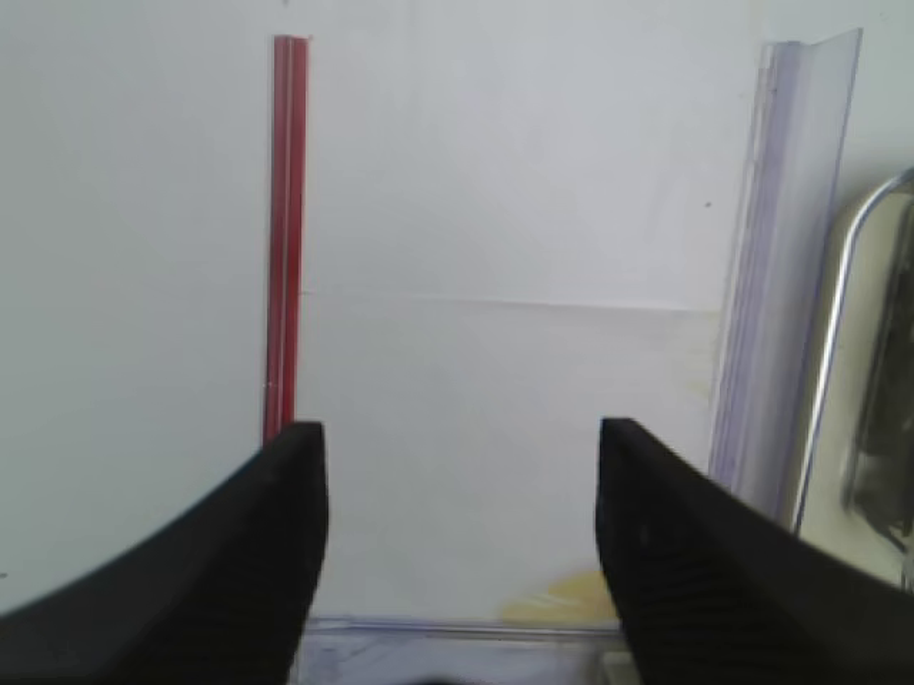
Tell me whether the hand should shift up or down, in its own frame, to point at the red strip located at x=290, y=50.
up
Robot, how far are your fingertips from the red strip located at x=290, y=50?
around 16.5 centimeters
